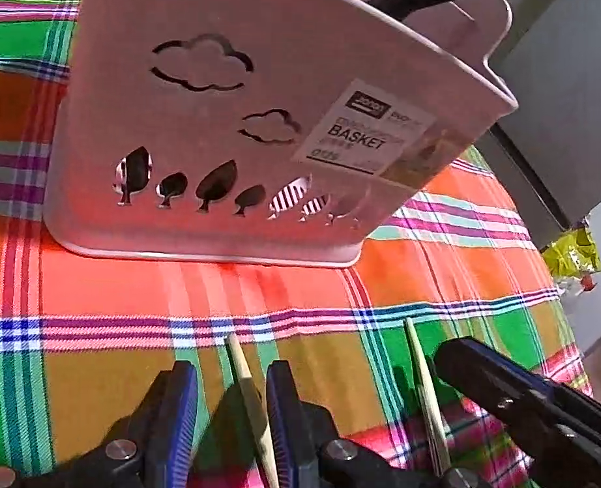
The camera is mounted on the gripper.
Question: I'd like the distance from the camera to pixel (0, 258).
Answer: 10.5cm

Question: I'd like the distance from the camera to pixel (289, 227).
Answer: 16.0cm

Question: I'd like the distance from the camera to pixel (206, 411).
Answer: 11.8cm

Question: I'd like the distance from the camera to pixel (246, 401).
Answer: 12.7cm

